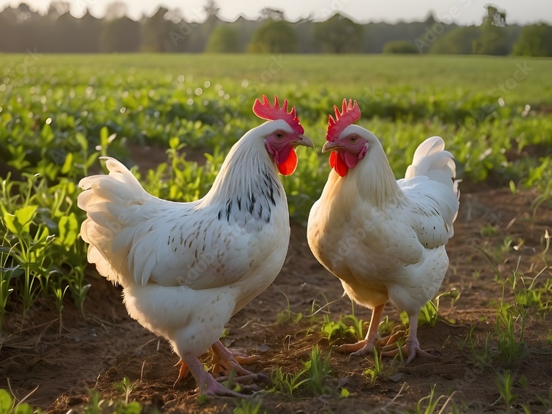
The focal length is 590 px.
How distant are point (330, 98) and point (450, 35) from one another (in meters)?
2.98

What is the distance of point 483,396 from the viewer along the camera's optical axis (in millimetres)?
3023

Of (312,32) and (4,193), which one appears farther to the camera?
(312,32)

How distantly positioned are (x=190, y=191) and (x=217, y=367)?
7.76ft

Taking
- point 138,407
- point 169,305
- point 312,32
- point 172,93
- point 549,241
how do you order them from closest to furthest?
point 138,407, point 169,305, point 549,241, point 172,93, point 312,32

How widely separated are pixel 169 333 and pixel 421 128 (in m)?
8.00

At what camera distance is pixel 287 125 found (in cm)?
338

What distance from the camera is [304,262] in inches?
220

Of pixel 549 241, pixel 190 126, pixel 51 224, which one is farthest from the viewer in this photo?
pixel 190 126

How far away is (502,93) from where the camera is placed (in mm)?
14805

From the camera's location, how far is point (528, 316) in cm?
415

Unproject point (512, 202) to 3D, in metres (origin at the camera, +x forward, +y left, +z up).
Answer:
(7.11, -2.87, 0.06)

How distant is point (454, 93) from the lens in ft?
47.4

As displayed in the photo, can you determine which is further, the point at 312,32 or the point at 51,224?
the point at 312,32

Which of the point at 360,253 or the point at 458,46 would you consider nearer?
the point at 360,253

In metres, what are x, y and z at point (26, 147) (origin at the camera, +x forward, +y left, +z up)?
(7.16, 3.01, 0.71)

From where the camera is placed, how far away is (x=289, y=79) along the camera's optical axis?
20917mm

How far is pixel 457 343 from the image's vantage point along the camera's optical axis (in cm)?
366

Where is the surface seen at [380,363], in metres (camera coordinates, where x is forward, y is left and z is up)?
(3.41, -0.61, -0.91)

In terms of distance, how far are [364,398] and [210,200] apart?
1.40 meters

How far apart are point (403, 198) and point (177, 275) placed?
61.7 inches

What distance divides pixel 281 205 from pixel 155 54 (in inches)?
1539

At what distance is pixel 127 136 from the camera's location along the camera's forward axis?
351 inches
